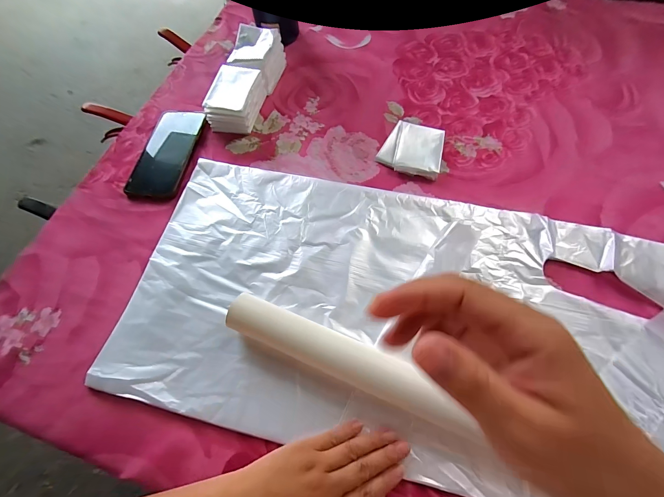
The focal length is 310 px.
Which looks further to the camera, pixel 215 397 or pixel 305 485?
pixel 215 397

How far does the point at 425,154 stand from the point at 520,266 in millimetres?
188

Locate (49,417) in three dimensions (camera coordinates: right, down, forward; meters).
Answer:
(-0.293, 0.176, 0.318)

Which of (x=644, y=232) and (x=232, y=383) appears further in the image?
(x=644, y=232)

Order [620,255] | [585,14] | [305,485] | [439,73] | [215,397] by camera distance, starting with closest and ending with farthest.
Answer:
[305,485]
[215,397]
[620,255]
[439,73]
[585,14]

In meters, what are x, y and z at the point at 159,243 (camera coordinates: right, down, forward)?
(-0.216, -0.006, 0.385)

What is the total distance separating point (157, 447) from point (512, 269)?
415 millimetres

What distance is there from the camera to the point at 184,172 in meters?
0.43

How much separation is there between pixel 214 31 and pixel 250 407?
2.172 feet

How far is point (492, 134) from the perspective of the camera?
449mm

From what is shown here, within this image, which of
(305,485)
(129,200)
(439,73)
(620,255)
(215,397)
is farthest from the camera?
(439,73)

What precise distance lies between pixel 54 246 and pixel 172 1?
6.680ft

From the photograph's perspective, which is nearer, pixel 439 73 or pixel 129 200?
pixel 129 200

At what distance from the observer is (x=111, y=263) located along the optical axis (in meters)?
0.39

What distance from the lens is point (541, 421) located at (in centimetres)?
11.2

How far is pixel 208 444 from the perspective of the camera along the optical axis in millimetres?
295

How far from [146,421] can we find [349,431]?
0.20 meters

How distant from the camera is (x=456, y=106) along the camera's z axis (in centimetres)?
47.5

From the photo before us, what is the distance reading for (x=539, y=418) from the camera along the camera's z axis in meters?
0.11

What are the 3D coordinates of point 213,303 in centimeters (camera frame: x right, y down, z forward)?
(-13.7, 6.4, 35.4)

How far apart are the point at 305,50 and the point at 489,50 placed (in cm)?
31.9

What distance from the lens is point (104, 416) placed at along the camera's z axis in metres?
0.31

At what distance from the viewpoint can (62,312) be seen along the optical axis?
362mm
